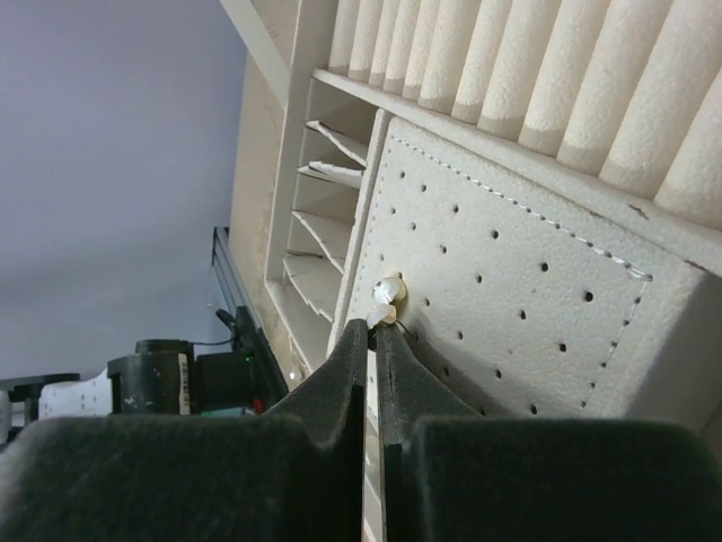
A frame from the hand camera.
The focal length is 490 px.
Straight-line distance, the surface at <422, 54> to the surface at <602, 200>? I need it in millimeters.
87 millimeters
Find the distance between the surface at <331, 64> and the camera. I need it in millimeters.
196 millimeters
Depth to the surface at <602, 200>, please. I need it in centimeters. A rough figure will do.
8 centimeters
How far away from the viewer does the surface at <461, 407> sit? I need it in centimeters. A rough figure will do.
8 centimeters
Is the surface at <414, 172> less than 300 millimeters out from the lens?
yes
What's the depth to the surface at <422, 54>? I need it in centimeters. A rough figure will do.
15 centimeters
